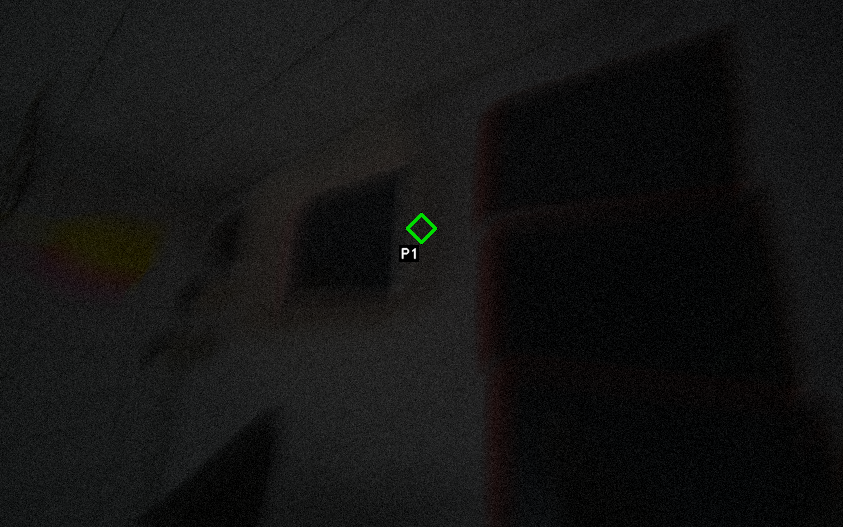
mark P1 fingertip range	26.9 centimeters
